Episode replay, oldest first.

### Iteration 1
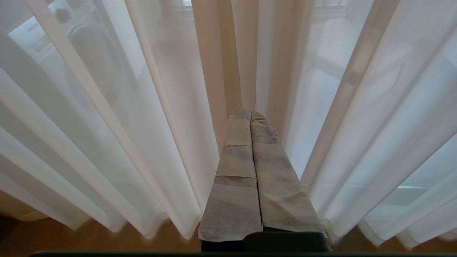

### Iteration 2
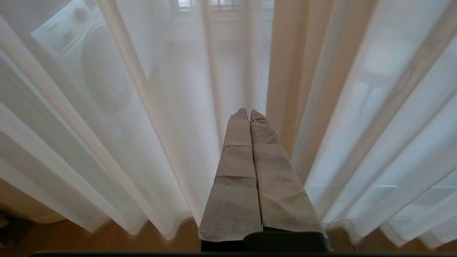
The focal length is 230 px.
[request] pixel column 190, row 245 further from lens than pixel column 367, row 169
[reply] Yes.
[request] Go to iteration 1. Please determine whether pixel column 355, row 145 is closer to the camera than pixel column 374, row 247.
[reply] Yes.
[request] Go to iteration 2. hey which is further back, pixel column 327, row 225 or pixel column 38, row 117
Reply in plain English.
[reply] It's pixel column 327, row 225.
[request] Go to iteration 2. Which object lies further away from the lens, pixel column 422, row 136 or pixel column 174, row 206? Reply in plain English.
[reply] I'd go with pixel column 174, row 206.
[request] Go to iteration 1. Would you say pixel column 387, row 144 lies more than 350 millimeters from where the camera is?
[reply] Yes.
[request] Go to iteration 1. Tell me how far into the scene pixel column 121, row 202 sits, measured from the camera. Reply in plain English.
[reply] Around 951 millimeters.
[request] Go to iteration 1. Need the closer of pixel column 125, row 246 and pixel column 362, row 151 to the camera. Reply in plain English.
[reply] Closer: pixel column 362, row 151
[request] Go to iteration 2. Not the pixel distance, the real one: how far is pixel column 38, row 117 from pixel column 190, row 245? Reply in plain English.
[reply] About 810 millimeters, straight-line.
